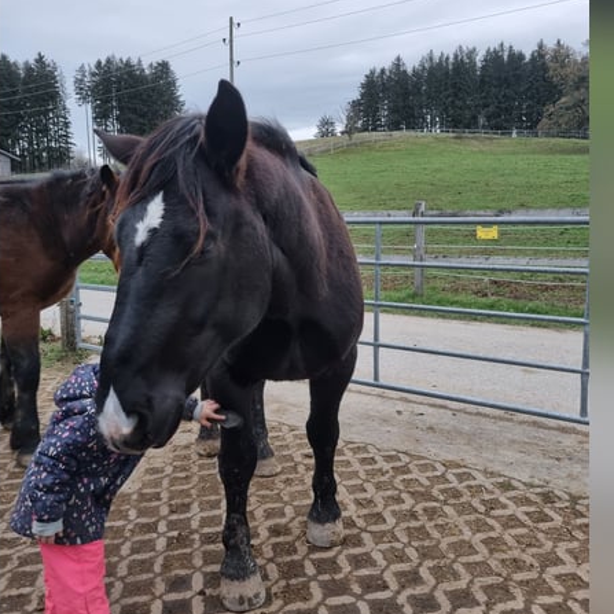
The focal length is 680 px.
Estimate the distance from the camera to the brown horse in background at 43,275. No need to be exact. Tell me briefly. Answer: 3.6 metres.
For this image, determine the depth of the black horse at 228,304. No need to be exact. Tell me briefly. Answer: About 2.1 metres from the camera.
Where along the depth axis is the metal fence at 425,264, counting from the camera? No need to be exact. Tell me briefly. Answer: Looks like 4.8 metres.
